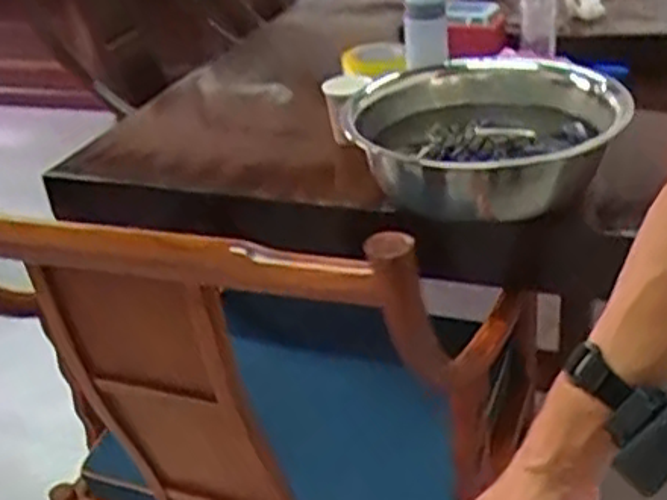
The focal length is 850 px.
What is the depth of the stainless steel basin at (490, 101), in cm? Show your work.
Edges: (338, 117), (631, 117)
Real size ≈ 38.6 cm
Size in pixels = 631 − 338 = 293 px
Depth = focal length × real size / size in pixels = 850 × 38.6 / 293 = 112.0 cm
